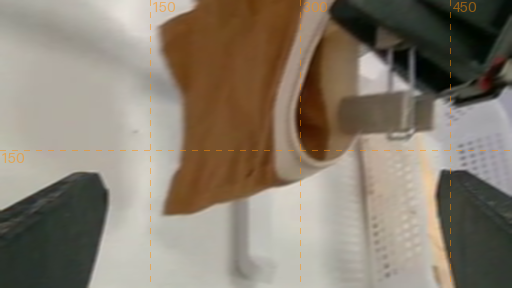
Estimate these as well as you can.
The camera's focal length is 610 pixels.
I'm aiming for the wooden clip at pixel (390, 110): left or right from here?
Right.
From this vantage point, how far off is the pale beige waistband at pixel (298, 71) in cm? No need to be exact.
33 centimeters.
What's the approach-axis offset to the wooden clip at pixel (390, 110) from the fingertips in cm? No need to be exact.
13 centimeters.
